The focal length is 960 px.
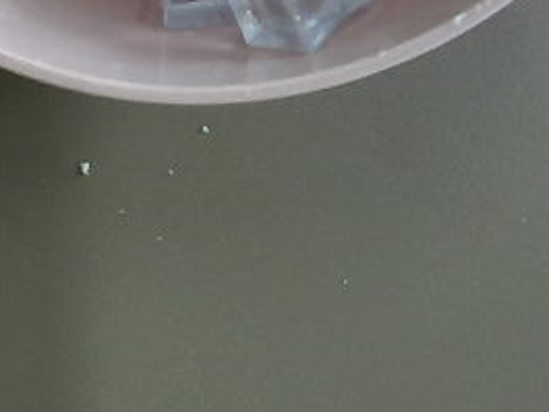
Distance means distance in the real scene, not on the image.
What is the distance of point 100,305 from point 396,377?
93 mm

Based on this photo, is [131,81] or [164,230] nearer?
[131,81]

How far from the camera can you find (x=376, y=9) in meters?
0.20

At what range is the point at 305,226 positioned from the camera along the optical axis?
29.5 centimetres

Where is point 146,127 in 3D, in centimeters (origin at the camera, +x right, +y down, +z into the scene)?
(-3.8, -2.3, 28.3)

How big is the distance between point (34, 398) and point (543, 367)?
6.11 inches

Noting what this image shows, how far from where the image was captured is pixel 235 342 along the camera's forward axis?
0.30 meters

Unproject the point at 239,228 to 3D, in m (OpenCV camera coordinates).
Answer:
(-0.011, 0.007, 0.293)

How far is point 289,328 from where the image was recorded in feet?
0.99

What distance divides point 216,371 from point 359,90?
0.10m

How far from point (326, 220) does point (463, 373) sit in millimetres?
63

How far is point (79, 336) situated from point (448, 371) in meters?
0.11

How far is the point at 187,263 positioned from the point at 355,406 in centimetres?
6.8

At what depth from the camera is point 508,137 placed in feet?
0.97

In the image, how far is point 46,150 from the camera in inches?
11.09

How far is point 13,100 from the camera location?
10.92 inches

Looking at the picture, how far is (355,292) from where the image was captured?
0.30 meters

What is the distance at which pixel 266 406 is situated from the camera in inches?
12.05

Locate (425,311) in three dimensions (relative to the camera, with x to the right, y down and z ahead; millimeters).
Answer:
(45, 31, 304)
